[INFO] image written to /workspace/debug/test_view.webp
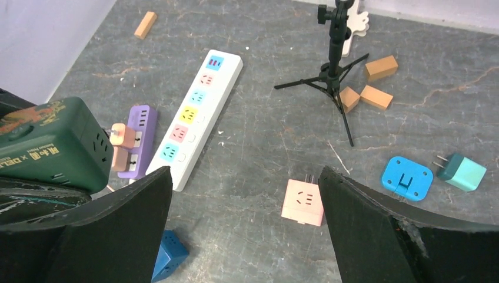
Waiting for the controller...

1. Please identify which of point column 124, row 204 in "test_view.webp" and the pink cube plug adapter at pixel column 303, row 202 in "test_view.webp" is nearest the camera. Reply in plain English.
Of point column 124, row 204 in "test_view.webp" and the pink cube plug adapter at pixel column 303, row 202 in "test_view.webp", the lower depth value goes to point column 124, row 204 in "test_view.webp".
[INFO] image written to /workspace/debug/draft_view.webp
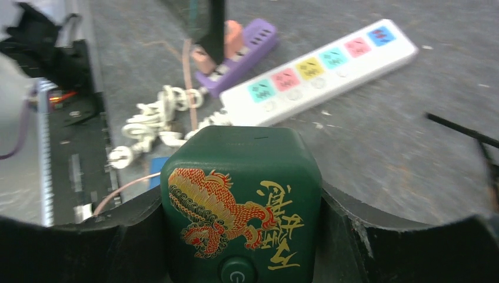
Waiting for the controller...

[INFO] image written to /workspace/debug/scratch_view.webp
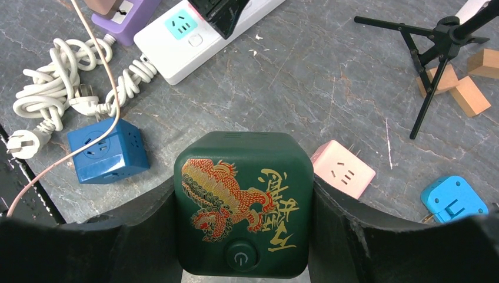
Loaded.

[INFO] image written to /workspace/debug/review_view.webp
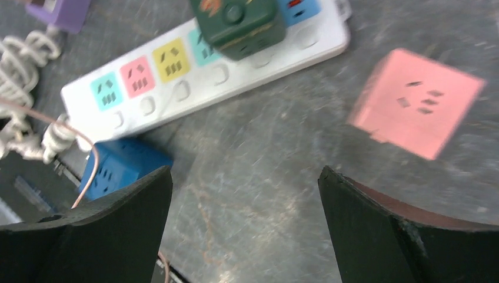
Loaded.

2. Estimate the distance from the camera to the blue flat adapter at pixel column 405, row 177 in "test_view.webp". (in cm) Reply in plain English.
The depth of the blue flat adapter at pixel column 405, row 177 in "test_view.webp" is 39.6 cm.
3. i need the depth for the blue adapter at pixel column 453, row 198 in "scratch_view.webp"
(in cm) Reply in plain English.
Measured from the camera, the blue adapter at pixel column 453, row 198 in "scratch_view.webp" is 31.1 cm away.
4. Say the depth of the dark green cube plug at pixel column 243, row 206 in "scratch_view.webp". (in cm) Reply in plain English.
The picture puts the dark green cube plug at pixel column 243, row 206 in "scratch_view.webp" at a depth of 10.1 cm.
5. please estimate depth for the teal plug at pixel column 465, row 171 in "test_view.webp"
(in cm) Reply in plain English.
The teal plug at pixel column 465, row 171 in "test_view.webp" is at a depth of 37.0 cm.
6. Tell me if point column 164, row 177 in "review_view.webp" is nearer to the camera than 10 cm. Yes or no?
No
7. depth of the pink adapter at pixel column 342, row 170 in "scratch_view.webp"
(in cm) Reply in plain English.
The estimated depth of the pink adapter at pixel column 342, row 170 in "scratch_view.webp" from the camera is 27.2 cm.
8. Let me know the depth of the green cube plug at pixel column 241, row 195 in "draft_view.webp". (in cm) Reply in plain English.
The green cube plug at pixel column 241, row 195 in "draft_view.webp" sits 8.6 cm from the camera.
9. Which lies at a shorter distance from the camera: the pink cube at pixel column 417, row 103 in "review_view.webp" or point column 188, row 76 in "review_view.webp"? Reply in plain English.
Between the pink cube at pixel column 417, row 103 in "review_view.webp" and point column 188, row 76 in "review_view.webp", the one that comes first in depth is the pink cube at pixel column 417, row 103 in "review_view.webp".
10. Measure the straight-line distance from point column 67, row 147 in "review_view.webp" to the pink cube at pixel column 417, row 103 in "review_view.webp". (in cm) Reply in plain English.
A straight line from point column 67, row 147 in "review_view.webp" to the pink cube at pixel column 417, row 103 in "review_view.webp" would be 36.7 cm long.
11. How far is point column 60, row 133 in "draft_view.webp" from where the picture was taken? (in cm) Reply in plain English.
The camera sees point column 60, row 133 in "draft_view.webp" at a depth of 46.4 cm.
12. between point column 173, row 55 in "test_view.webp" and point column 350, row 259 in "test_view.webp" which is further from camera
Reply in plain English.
Given point column 173, row 55 in "test_view.webp" and point column 350, row 259 in "test_view.webp", the farther one from the lens is point column 173, row 55 in "test_view.webp".
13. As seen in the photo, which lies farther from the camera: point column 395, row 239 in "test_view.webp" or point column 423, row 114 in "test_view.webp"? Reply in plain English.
Depth comparison of point column 395, row 239 in "test_view.webp" and point column 423, row 114 in "test_view.webp": the farther is point column 423, row 114 in "test_view.webp".
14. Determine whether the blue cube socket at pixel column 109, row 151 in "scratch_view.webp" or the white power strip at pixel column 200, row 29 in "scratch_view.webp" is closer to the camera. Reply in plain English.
Of the blue cube socket at pixel column 109, row 151 in "scratch_view.webp" and the white power strip at pixel column 200, row 29 in "scratch_view.webp", the lower depth value goes to the blue cube socket.
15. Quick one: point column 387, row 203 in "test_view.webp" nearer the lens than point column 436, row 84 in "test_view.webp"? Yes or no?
Yes
